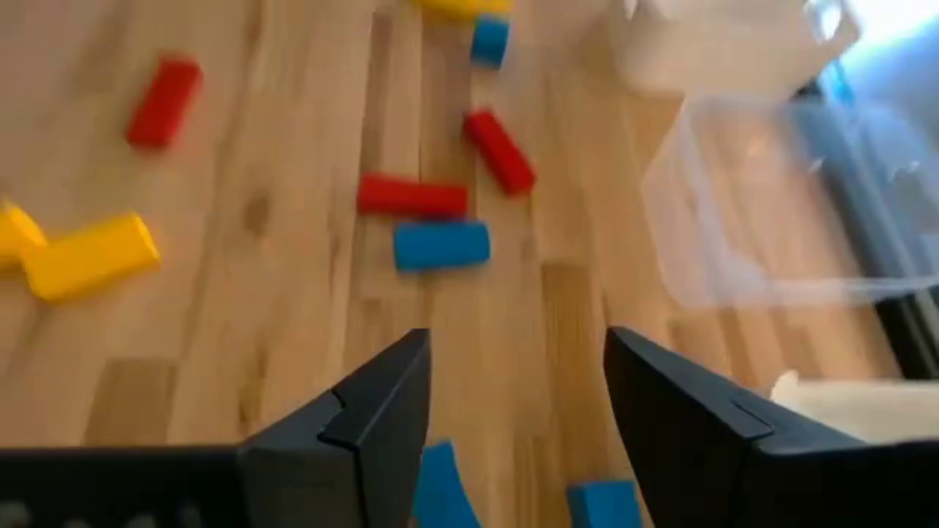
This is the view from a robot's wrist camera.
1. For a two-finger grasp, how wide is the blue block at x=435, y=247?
2.9 cm.
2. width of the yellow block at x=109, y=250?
3.7 cm.
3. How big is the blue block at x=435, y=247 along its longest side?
6.2 cm.
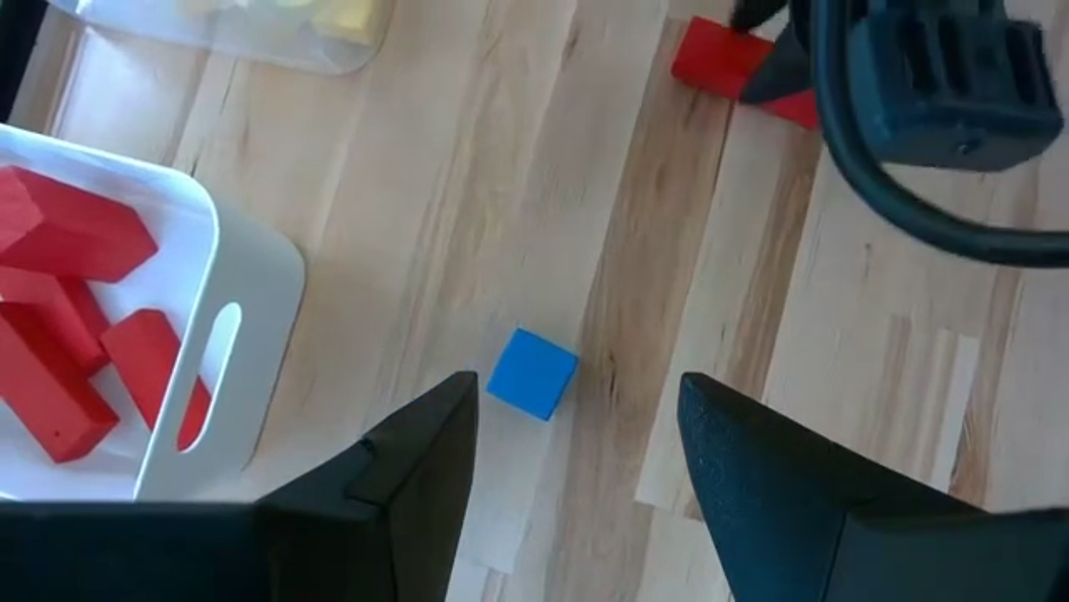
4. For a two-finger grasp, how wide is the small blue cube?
2.9 cm.
